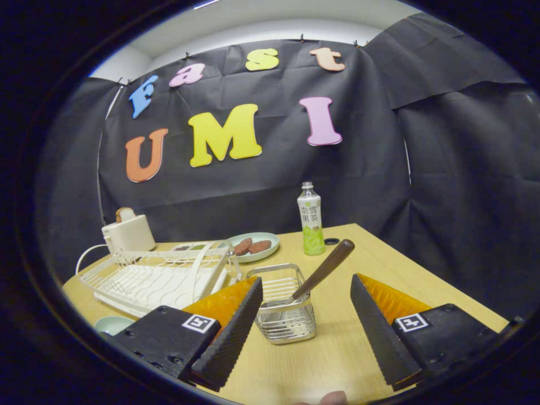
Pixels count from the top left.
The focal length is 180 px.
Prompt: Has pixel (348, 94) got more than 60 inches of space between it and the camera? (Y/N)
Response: N

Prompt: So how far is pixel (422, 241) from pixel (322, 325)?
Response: 30.7 inches

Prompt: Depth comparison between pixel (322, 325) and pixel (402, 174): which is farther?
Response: pixel (402, 174)

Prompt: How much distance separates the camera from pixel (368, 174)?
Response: 29.8 inches

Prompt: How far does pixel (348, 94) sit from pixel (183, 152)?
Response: 35.5 inches

